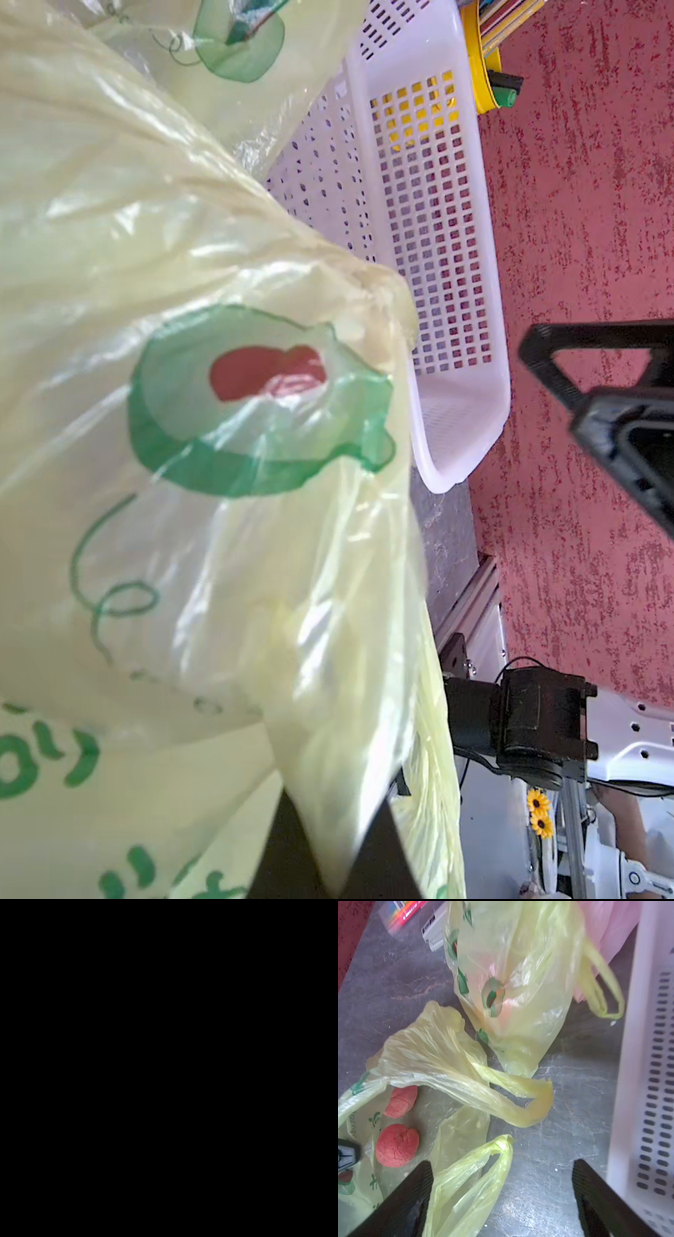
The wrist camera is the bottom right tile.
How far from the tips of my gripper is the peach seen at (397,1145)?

25.0 cm

